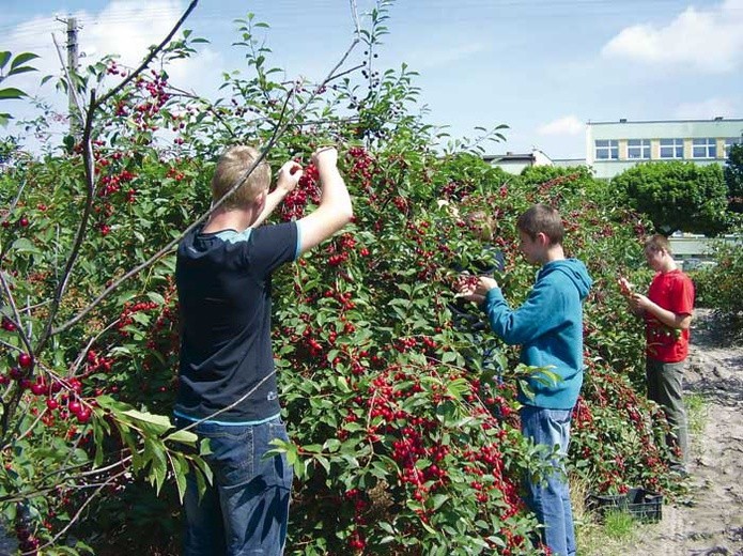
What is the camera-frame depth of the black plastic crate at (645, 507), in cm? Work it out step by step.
Edges: (627, 504), (662, 504)
True size across the view ≈ 20.3 cm
Apparent size = 662 - 627 = 35 px
Focal length ≈ 820 px
Depth = focal length · true size / apparent size = 820 · 20.3 / 35 = 475.6 cm
